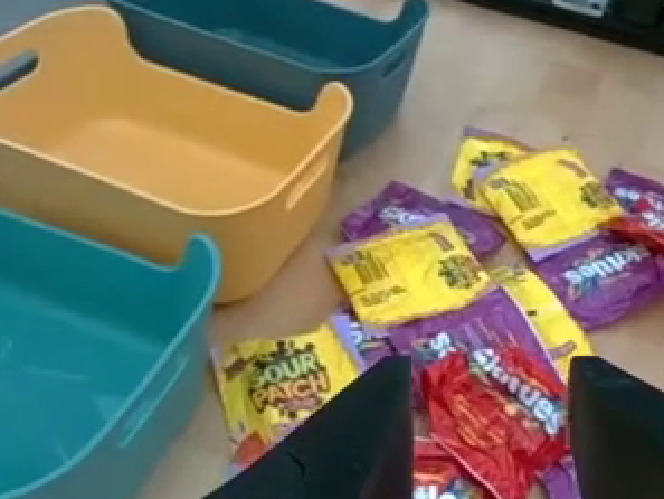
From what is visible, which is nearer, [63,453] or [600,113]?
[63,453]

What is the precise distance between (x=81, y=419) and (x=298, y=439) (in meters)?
0.298

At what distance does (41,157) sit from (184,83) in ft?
0.465

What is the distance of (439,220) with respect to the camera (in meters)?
0.444

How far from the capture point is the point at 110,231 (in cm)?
37.7

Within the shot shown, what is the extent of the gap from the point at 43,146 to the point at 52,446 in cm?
21.7

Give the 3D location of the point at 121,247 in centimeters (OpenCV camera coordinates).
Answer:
(-10.3, -0.1, 38.1)

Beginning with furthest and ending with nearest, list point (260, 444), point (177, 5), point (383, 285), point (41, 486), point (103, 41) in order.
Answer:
1. point (177, 5)
2. point (103, 41)
3. point (383, 285)
4. point (260, 444)
5. point (41, 486)

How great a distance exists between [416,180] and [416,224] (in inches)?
2.53

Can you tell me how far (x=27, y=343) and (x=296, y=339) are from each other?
0.433 ft

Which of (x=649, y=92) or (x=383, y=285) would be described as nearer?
(x=383, y=285)

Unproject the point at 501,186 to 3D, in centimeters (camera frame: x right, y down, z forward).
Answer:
(11.3, -4.1, 46.9)

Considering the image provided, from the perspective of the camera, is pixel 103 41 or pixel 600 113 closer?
pixel 103 41

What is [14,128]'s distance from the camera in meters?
0.463

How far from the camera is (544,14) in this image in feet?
2.251

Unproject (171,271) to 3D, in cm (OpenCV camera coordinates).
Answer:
(-7.3, 1.1, 34.9)

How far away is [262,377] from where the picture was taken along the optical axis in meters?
0.356

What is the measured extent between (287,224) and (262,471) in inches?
12.70

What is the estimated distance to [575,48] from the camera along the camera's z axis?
658mm

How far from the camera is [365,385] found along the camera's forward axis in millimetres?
93

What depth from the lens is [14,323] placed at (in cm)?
38.9

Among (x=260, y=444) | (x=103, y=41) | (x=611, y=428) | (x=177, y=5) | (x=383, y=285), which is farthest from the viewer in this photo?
(x=177, y=5)

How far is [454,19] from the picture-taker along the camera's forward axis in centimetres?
68.4
